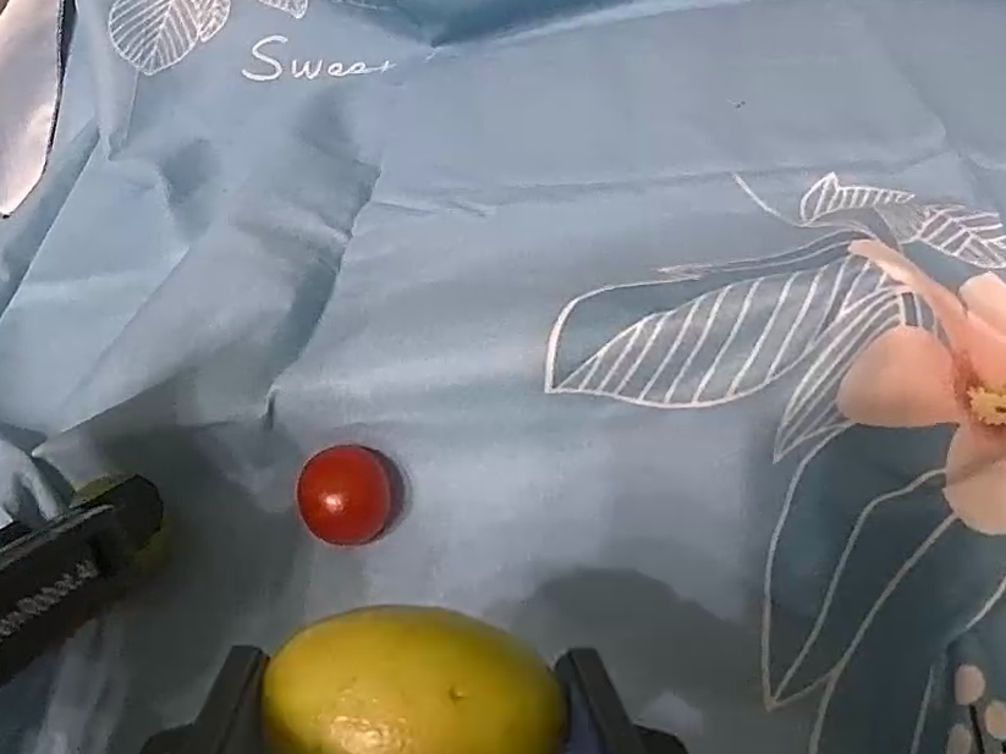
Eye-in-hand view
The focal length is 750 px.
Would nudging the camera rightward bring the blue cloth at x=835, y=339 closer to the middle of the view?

yes

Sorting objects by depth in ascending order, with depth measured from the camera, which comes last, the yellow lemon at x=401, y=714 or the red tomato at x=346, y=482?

the red tomato

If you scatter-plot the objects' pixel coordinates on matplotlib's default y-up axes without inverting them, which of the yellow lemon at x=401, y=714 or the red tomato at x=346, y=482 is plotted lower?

the red tomato

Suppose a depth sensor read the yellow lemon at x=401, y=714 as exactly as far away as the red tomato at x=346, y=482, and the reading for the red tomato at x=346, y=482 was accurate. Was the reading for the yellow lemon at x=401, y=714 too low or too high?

too high

